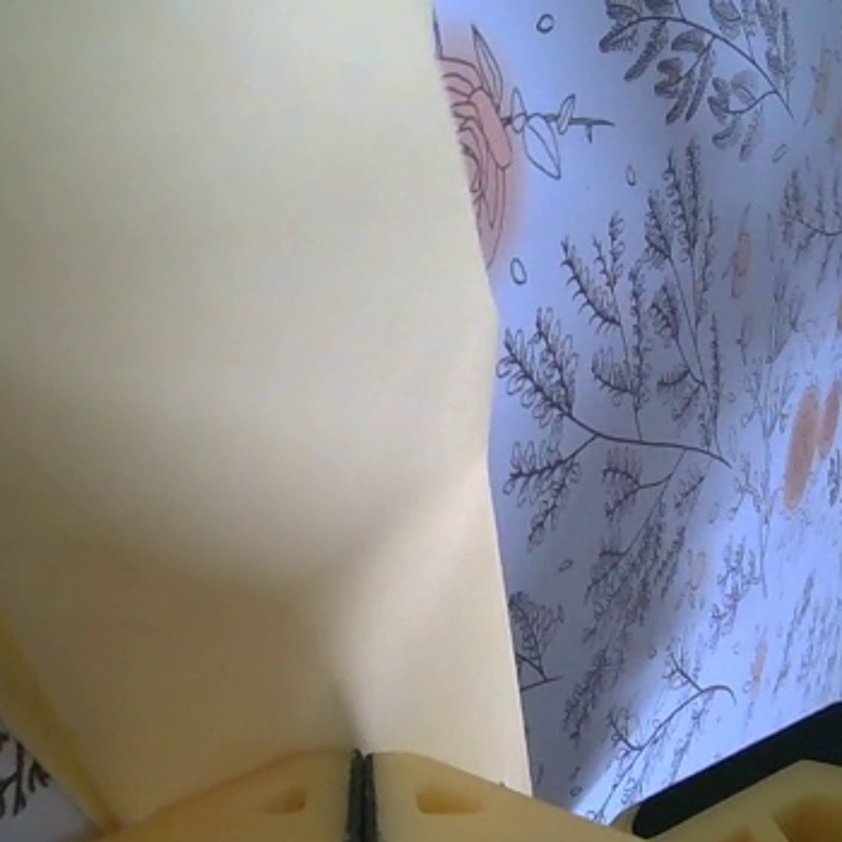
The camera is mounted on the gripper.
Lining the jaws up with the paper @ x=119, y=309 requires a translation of 0.7 in to the left and 2.1 in up.
